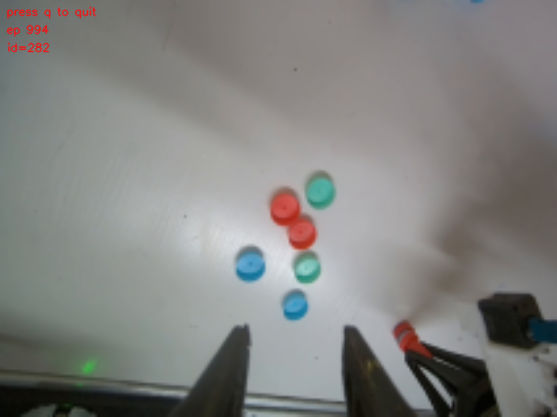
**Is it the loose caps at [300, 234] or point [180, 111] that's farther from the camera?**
The loose caps at [300, 234].

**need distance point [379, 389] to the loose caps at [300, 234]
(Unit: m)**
0.152 m.

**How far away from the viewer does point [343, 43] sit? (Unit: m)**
0.171 m.

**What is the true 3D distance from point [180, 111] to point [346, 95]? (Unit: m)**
0.125 m.

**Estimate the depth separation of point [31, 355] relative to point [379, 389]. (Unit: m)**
0.144 m.

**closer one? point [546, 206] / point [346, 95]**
Point [346, 95].

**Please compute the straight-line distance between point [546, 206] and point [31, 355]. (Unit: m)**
0.554 m.

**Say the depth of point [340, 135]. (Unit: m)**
0.193 m.

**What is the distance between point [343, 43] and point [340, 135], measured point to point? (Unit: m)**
0.062 m.

